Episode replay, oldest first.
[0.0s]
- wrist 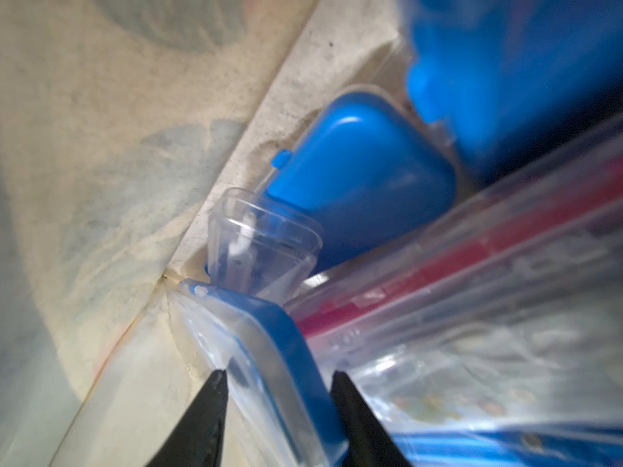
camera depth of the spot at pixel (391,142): 3.0 inches.
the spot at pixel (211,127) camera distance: 3.7 inches.
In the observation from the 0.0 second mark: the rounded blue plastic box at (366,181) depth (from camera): 3.3 inches.
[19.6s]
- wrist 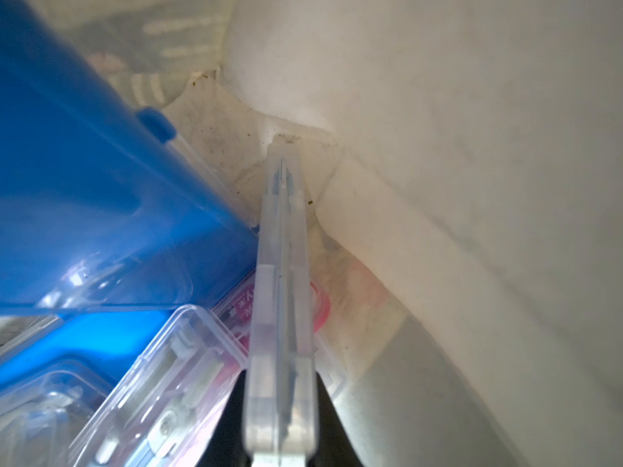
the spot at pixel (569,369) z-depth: 7.8 inches.
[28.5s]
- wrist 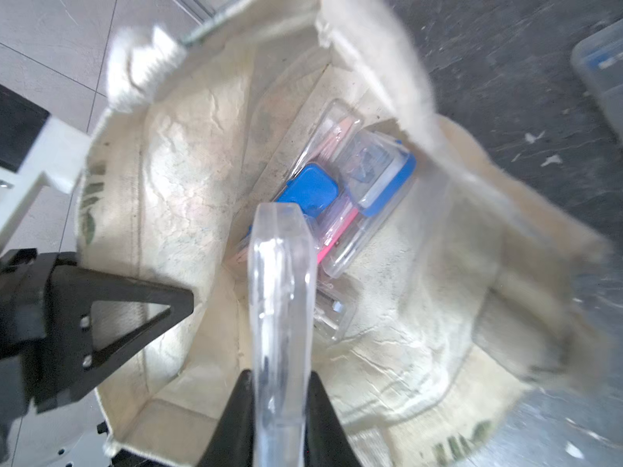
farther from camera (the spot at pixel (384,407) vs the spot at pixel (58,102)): The spot at pixel (58,102).
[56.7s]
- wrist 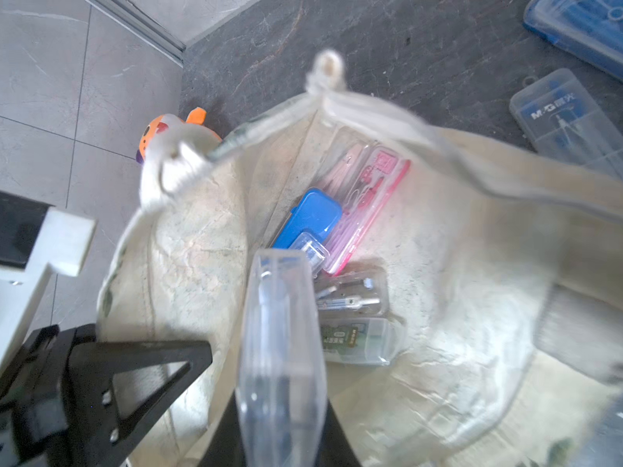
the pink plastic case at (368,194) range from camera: 9.1 inches.
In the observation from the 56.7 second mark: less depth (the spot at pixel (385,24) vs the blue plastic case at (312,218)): The blue plastic case at (312,218).
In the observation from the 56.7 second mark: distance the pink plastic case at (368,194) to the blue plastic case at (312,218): 2.0 inches.
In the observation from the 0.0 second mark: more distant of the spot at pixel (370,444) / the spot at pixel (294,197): The spot at pixel (294,197).
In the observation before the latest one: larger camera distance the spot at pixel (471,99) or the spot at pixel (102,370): The spot at pixel (471,99).
